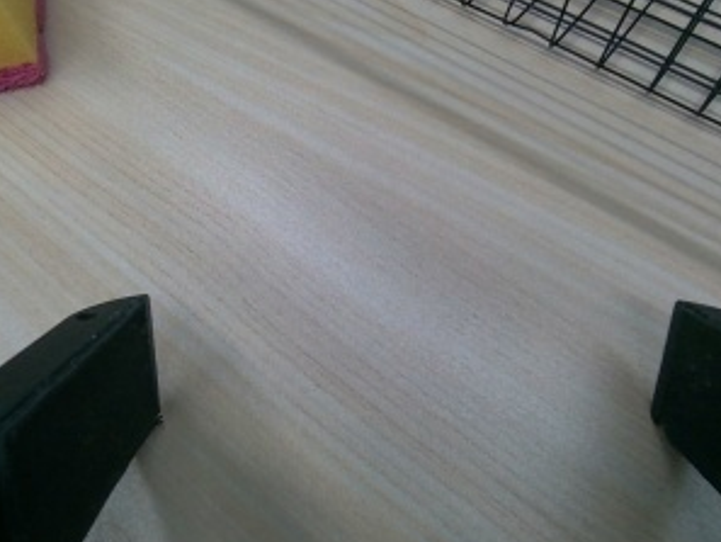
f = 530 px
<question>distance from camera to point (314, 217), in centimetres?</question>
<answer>11.8</answer>
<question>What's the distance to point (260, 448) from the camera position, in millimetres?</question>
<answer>95</answer>
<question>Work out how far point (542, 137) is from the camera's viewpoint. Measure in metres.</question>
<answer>0.130</answer>
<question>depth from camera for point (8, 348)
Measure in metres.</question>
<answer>0.103</answer>
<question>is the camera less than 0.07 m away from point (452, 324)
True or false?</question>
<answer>False.</answer>
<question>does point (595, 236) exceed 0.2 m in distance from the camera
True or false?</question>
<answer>False.</answer>
